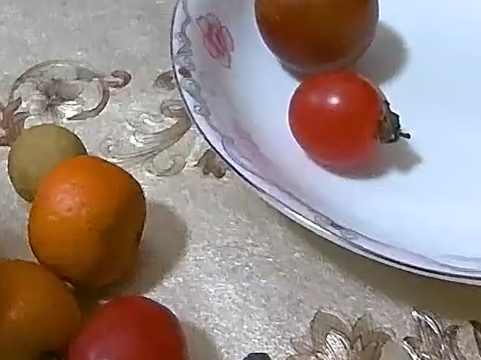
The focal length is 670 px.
In the image, which direction should the pale round fruit at pixel (x=47, y=153) be nudged to increase its distance from the small red tomato at pixel (x=339, y=119), left or right?
left

Nudge the pale round fruit at pixel (x=47, y=153) a little rightward in the picture: are the small red tomato at pixel (x=339, y=119) and the pale round fruit at pixel (x=47, y=153) then further apart or closer together?
closer together

Is the horizontal gap from the dark red tomato at pixel (x=316, y=10) to the right edge bigger than half the image width?
no

